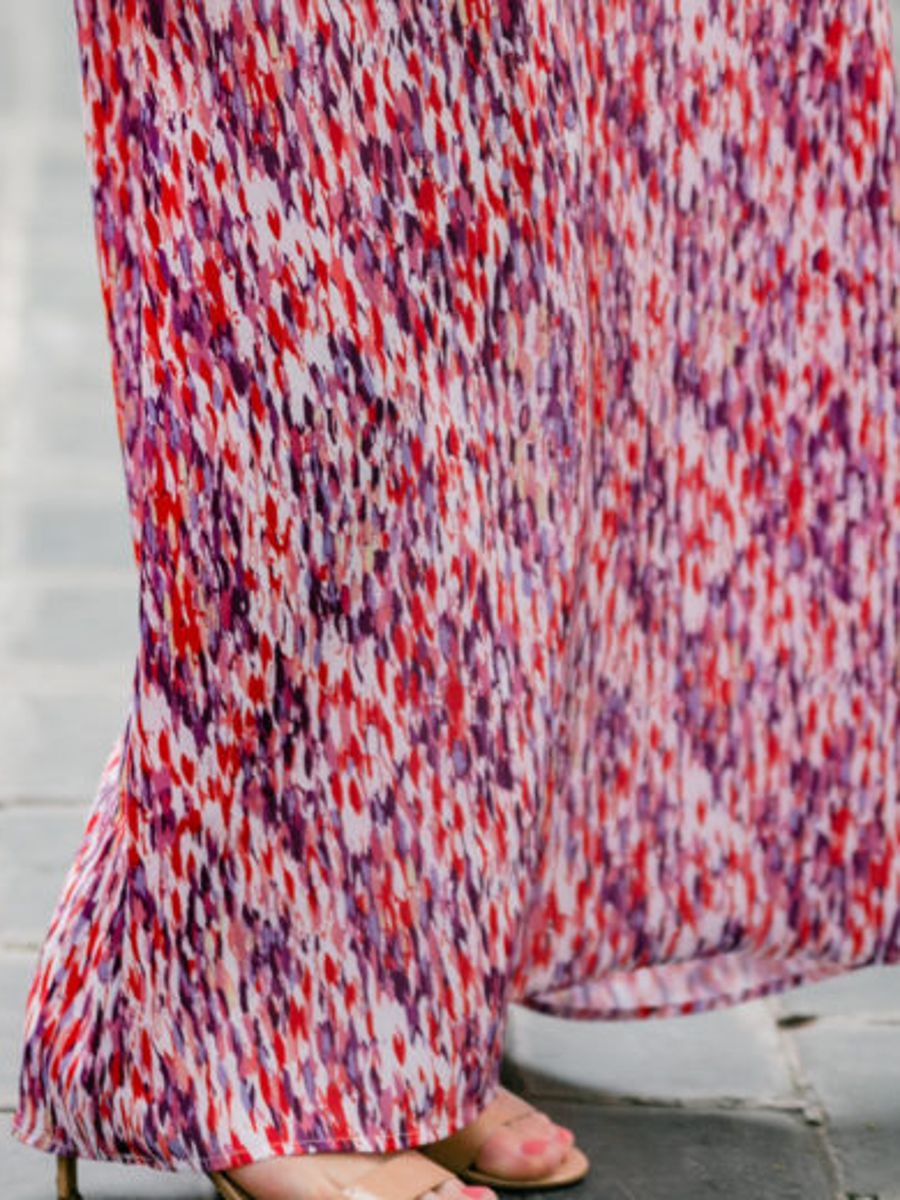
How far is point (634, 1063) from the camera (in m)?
4.212
